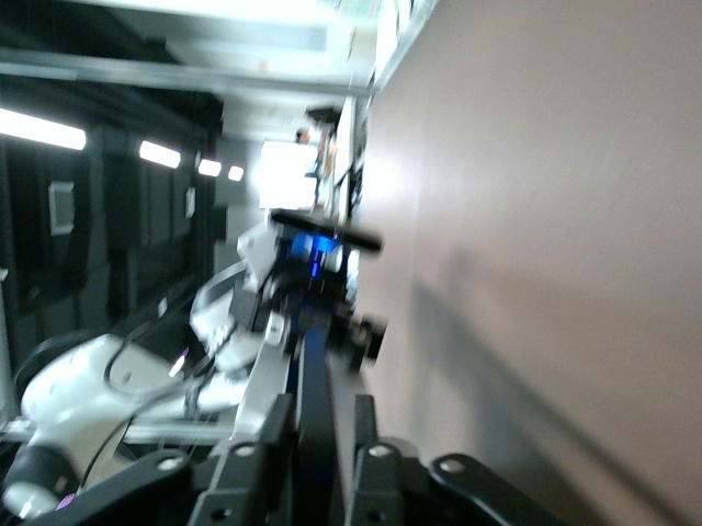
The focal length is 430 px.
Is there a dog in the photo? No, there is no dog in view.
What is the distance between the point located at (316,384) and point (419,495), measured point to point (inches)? 2.8 in
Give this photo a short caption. Robot gripper beside a plain surface
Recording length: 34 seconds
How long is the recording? 34 seconds
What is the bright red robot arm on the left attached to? The robot arm on the left is white, not red, and I can't tell for sure what it's attached to.
